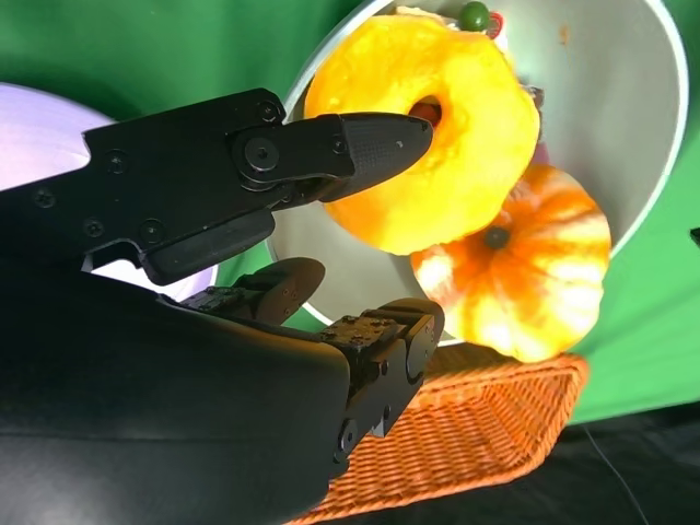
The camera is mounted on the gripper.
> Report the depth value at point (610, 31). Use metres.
0.189 m
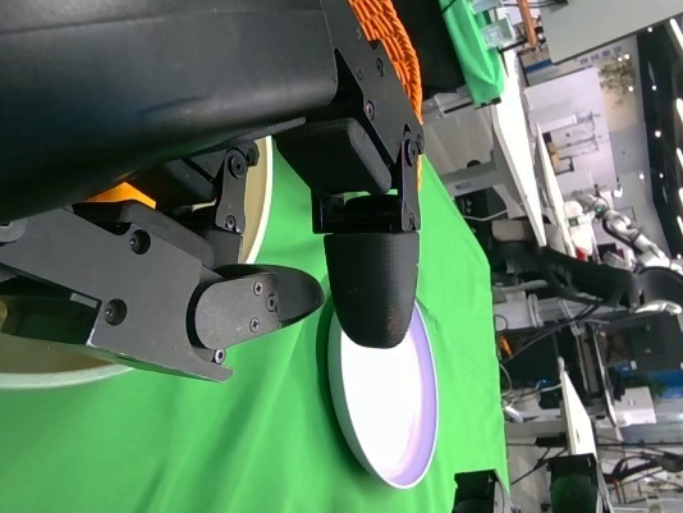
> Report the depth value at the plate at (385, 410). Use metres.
0.463 m
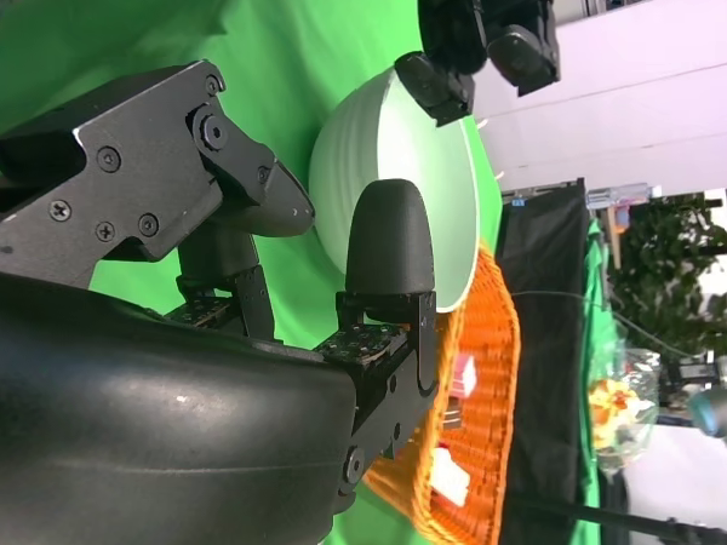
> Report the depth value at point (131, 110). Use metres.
0.066 m
